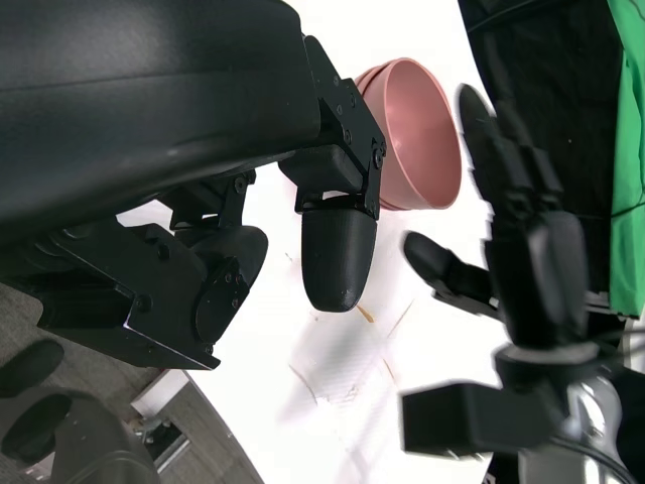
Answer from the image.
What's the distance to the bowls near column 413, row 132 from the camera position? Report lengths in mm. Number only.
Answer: 357
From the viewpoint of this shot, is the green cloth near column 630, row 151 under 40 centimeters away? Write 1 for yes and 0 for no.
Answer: 0
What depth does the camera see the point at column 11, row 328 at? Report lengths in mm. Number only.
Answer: 746
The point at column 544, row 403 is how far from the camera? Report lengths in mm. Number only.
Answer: 216
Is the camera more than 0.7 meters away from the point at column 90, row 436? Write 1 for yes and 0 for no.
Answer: 0
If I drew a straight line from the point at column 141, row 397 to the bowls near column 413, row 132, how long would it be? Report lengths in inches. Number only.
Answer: 33.8
